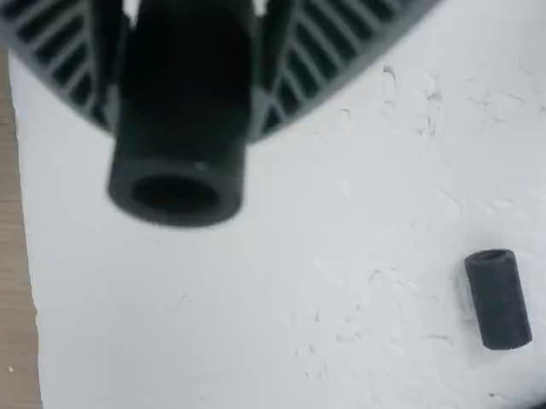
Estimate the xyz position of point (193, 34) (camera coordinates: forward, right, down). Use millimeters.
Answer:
(57, -13, -25)

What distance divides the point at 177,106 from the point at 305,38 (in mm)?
20

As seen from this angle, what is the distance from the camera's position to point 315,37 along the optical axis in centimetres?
5.0

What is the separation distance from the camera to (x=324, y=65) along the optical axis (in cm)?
5.3

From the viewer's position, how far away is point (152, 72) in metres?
0.055

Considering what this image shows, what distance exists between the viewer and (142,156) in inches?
2.06

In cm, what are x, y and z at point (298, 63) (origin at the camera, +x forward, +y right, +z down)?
(5.4, 0.2, -2.0)

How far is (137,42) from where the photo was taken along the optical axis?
5.8 cm

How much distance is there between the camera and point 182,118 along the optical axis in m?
0.053

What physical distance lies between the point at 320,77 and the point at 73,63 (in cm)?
3.4

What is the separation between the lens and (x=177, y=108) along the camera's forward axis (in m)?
0.053

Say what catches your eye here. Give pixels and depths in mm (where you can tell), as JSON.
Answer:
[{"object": "loose sleeve", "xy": [500, 298]}, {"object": "black sleeve", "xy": [179, 145], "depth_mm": 52}]

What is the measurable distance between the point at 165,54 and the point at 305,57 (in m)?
0.021

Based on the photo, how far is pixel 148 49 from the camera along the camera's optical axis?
0.057 metres

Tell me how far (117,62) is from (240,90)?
0.060ft
